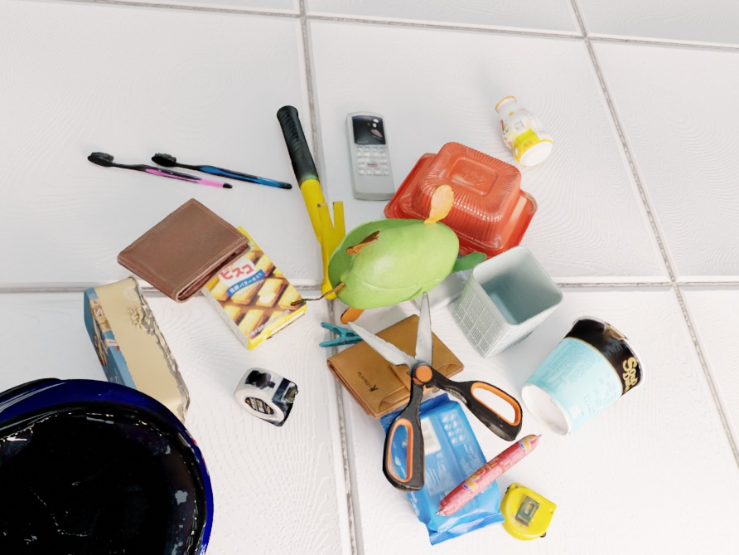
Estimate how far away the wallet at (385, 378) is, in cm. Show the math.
Edge pixels: (350, 395), (442, 341)
True size across the line of sight ≈ 12.6 cm
Size in the image = √((442 - 350)² + (395 - 341)²) = 107 px
Focal length ≈ 760 px
Depth = focal length × true size / size in the image = 760 × 12.6 / 107 = 89.5 cm
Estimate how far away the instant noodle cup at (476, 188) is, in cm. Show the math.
Edge pixels: (409, 172), (526, 230)
True size across the line of sight ≈ 17.8 cm
Size in the image = √((526 - 409)² + (230 - 172)²) = 131 px
Depth = focal length × true size / size in the image = 760 × 17.8 / 131 = 103.3 cm
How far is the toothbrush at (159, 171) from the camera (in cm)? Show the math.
Edge pixels: (89, 154), (229, 188)
True size across the line of sight ≈ 19.1 cm
Size in the image = √((229 - 89)² + (188 - 154)²) = 144 px
Depth = focal length × true size / size in the image = 760 × 19.1 / 144 = 100.8 cm
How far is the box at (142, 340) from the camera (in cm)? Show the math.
Edge pixels: (114, 281), (181, 421)
True size across the line of sight ≈ 16.7 cm
Size in the image = √((181 - 114)² + (421 - 281)²) = 155 px
Depth = focal length × true size / size in the image = 760 × 16.7 / 155 = 81.9 cm
